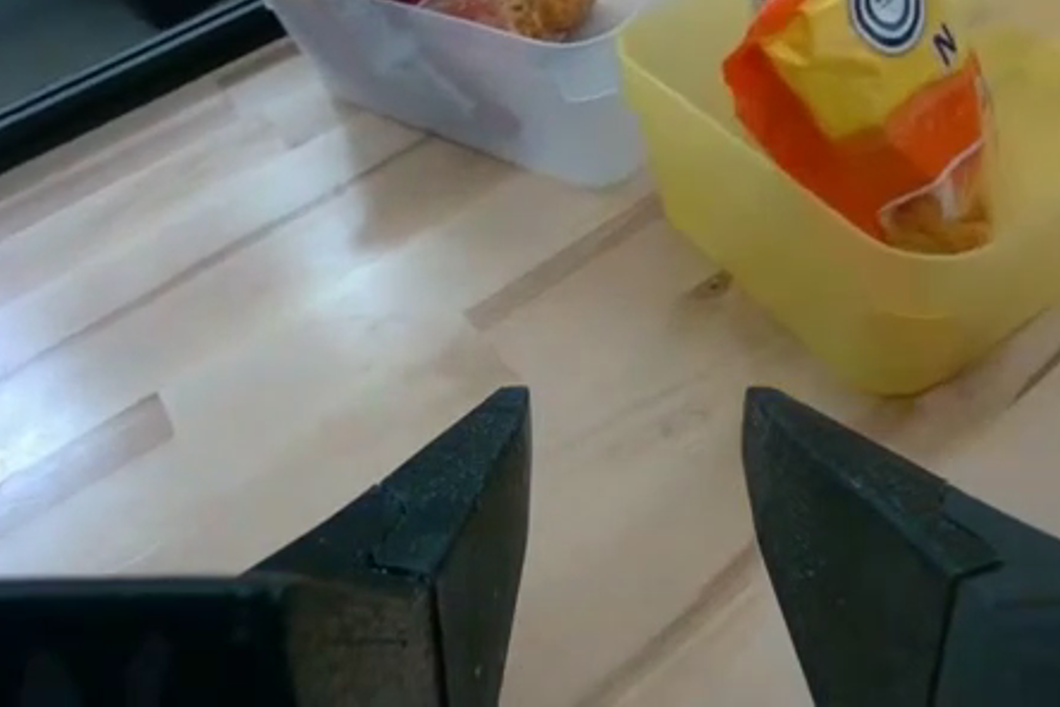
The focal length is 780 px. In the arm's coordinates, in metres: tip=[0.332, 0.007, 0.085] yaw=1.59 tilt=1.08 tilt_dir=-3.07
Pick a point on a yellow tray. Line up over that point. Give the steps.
Yellow tray: pixel (1039, 134)
Going straight down, the gripper lands at: (655, 635)
Error right in the image ≈ 0.145 m
Error up in the image ≈ 0.157 m
Image right, in the arm's axes = (cos(yaw), sin(yaw)) = (cos(1.59), sin(1.59)) = (-0.019, 1.000)
Image up, in the arm's axes = (-sin(yaw), cos(yaw)) = (-1.000, -0.019)
Move = error right * image right + error up * image up = 0.145 * (-0.019, 1.000) + 0.157 * (-1.000, -0.019) = (-0.160, 0.142) m
New position = tip + move = (0.332, 0.007) + (-0.160, 0.142) = (0.172, 0.149) m
Distance to move = sqrt((-0.160)^2 + 0.142^2) = 0.214 m
Already lined up (within 0.02 m)? 0.214 >= 0.02, so no
